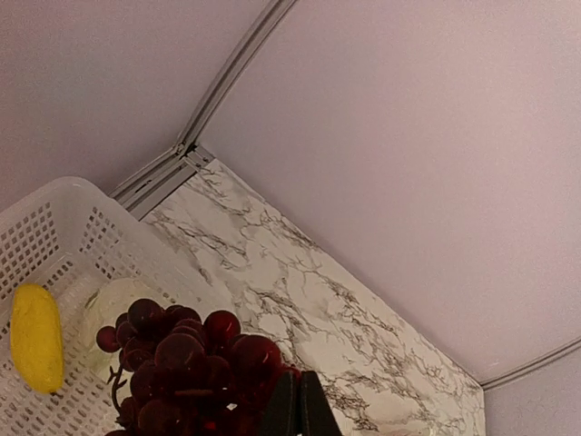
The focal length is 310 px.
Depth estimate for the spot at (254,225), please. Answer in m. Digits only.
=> 0.580
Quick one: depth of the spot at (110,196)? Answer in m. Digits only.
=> 0.442
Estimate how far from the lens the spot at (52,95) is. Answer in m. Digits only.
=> 0.193
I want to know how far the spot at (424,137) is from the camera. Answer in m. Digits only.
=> 0.510
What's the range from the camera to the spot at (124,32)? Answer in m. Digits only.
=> 0.218
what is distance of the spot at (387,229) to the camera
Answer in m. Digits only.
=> 0.632
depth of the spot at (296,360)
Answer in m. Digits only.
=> 0.462
